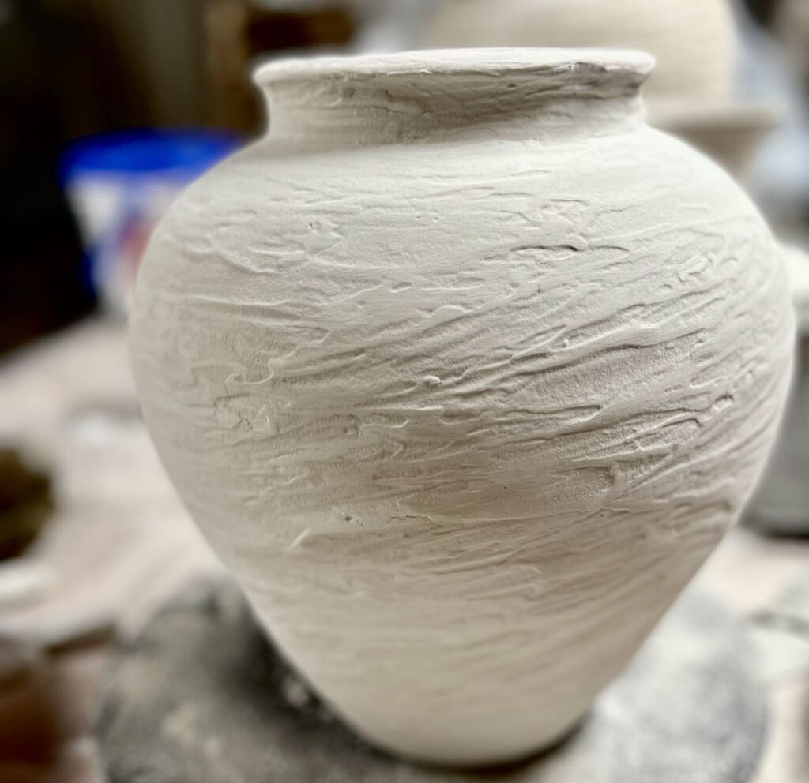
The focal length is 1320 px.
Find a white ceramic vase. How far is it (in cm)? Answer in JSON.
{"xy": [461, 379], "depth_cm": 51.3}
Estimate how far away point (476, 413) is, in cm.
51.4
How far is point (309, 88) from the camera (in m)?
0.562
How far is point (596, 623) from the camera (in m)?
0.584
